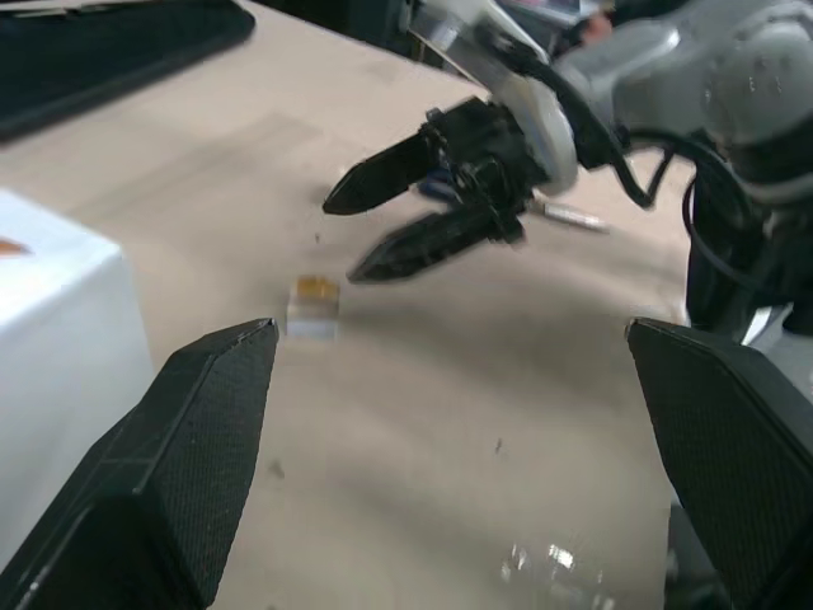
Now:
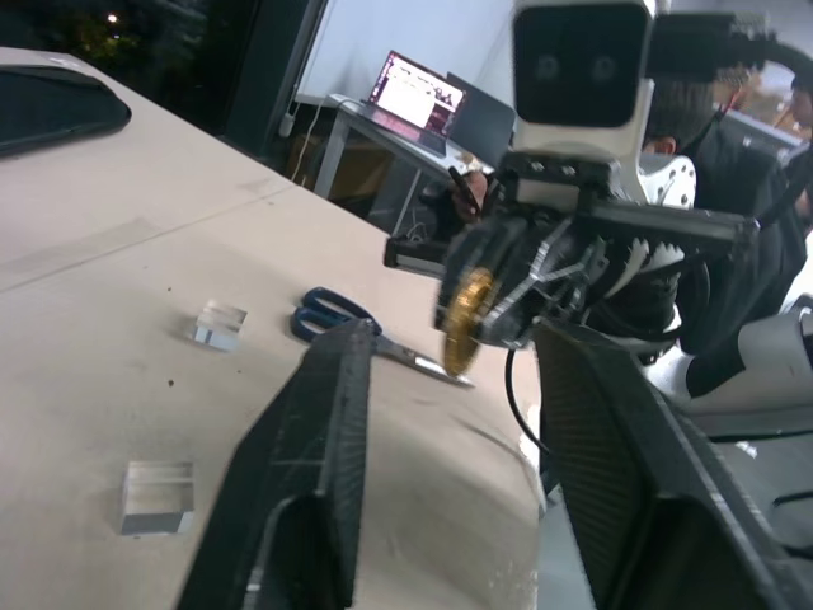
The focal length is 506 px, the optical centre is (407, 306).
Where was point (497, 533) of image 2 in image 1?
hidden
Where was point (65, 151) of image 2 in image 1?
[208, 67]
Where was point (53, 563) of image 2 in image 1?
hidden
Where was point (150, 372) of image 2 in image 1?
[301, 233]
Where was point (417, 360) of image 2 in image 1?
[547, 208]
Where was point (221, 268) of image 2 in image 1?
[352, 146]
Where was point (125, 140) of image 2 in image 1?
[254, 49]
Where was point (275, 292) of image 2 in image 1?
hidden
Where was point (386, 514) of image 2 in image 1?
[522, 339]
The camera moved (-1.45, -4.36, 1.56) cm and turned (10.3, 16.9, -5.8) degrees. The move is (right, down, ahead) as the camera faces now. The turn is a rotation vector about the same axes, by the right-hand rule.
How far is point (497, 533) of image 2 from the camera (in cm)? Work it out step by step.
Match in image 1: hidden, so can't triangulate
Depth ~ 32.6 cm
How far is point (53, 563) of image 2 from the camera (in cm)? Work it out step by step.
Match in image 1: hidden, so can't triangulate
Depth ~ 20.2 cm
